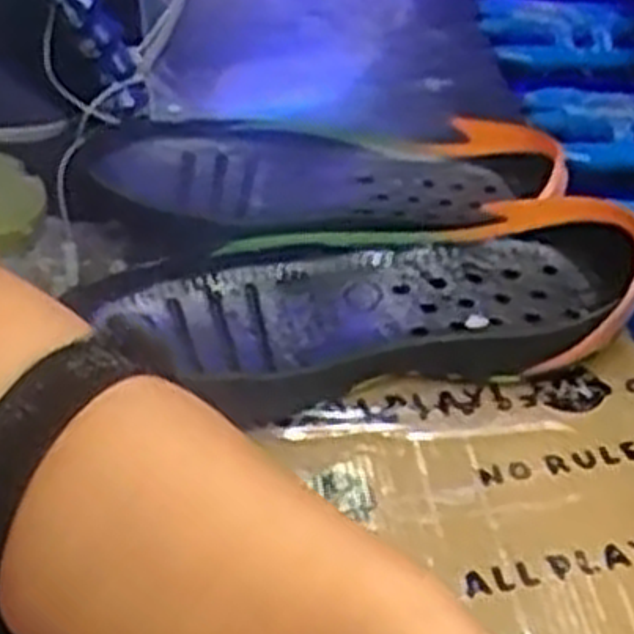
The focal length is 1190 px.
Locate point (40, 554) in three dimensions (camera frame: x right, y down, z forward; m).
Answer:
(-0.069, 0.059, 0.291)

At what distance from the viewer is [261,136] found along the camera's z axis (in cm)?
71.6

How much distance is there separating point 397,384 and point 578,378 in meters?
0.091

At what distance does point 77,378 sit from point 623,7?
2.602 feet

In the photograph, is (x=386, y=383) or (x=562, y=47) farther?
(x=562, y=47)

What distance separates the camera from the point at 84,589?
0.285 meters

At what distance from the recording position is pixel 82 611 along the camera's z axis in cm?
28.6

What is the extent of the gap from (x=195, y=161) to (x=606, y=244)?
236 millimetres

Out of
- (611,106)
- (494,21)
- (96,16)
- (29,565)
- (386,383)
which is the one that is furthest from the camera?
(494,21)

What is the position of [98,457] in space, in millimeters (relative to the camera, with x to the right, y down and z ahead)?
(-55, 35, 295)

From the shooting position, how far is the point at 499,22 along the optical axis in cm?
101.7

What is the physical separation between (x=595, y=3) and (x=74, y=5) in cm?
50.0

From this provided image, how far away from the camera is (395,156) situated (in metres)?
0.705

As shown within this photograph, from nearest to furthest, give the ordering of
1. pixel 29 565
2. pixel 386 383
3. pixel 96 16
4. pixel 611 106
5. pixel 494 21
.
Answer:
pixel 29 565, pixel 386 383, pixel 96 16, pixel 611 106, pixel 494 21

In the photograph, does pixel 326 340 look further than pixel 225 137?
No

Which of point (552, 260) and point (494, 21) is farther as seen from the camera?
point (494, 21)

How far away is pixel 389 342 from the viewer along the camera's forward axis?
580 mm

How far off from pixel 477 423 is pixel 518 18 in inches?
20.81

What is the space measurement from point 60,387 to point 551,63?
29.29 inches

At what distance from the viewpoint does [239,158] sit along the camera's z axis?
0.699 metres

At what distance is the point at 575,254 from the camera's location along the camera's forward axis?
2.046ft

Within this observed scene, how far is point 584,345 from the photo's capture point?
599 millimetres

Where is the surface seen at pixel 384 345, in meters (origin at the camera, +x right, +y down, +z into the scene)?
(0.032, 0.014, 0.578)
